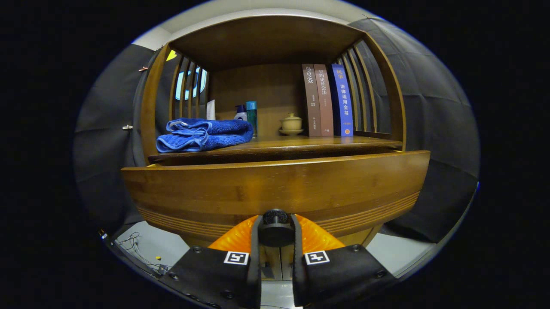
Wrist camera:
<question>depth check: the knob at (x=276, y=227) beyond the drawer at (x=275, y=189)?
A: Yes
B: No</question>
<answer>B</answer>
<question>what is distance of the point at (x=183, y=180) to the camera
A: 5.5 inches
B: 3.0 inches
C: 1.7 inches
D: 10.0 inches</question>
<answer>A</answer>
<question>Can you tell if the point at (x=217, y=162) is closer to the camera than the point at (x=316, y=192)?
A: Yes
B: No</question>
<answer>B</answer>
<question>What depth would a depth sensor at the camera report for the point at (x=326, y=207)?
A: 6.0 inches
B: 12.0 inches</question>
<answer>A</answer>
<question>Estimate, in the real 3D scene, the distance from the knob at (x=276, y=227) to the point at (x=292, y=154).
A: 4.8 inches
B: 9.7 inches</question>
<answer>A</answer>
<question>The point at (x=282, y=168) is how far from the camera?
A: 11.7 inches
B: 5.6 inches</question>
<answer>B</answer>
